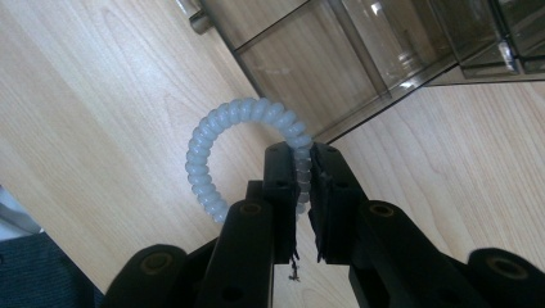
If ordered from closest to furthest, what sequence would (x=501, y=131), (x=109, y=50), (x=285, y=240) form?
1. (x=285, y=240)
2. (x=109, y=50)
3. (x=501, y=131)

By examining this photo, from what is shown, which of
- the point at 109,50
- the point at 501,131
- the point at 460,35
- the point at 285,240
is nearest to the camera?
the point at 285,240

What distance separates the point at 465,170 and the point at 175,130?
8.18 inches

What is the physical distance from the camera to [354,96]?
0.608 feet

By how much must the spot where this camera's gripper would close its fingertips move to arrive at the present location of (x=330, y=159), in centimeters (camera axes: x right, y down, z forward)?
(1.0, -0.5, -2.1)

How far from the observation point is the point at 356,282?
2.89 inches

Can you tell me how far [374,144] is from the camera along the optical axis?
0.637 ft

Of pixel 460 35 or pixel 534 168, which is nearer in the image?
pixel 460 35

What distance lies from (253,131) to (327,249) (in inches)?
4.64

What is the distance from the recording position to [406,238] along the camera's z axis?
6.1 centimetres

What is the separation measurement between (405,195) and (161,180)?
175 mm

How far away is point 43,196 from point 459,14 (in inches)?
10.40

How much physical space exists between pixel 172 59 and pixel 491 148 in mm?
228

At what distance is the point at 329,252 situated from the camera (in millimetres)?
80

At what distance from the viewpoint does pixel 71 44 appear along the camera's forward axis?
0.17 metres

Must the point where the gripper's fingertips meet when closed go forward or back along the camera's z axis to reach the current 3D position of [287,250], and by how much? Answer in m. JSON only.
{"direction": "back", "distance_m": 0.033}

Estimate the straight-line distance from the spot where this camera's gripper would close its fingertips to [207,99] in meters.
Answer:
0.09

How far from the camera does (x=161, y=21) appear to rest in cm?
16.7

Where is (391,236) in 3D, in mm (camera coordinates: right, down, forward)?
(26, 18, 62)

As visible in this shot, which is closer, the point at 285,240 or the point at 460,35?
the point at 285,240

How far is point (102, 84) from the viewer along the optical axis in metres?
0.17

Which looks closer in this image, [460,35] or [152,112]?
[460,35]

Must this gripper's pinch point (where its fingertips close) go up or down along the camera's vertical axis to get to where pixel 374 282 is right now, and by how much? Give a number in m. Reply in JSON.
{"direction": "down", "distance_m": 0.025}

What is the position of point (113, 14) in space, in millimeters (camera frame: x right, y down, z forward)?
(-94, -83, 165)

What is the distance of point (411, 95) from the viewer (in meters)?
0.19

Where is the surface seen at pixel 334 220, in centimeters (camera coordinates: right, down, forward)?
(1.7, 1.8, 7.7)

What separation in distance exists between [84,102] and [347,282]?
22.7 cm
